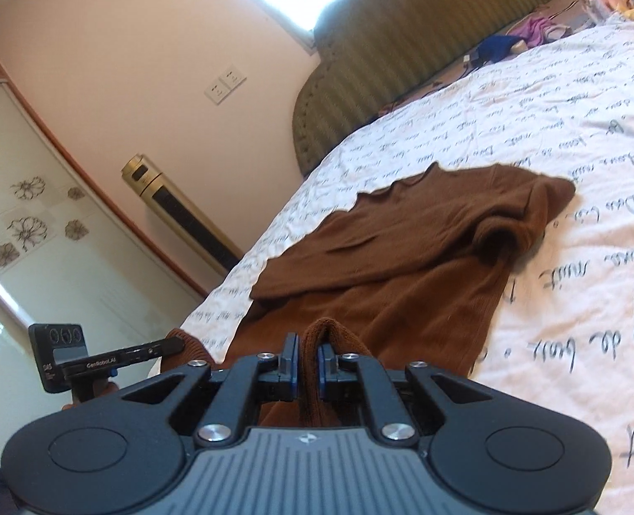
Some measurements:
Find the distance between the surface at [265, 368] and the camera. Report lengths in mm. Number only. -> 87
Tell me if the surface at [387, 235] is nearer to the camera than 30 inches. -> Yes.
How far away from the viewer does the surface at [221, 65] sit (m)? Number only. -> 1.102
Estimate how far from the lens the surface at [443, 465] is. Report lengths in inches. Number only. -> 1.9
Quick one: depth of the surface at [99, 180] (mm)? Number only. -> 1180
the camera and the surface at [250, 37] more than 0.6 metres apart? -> Yes.
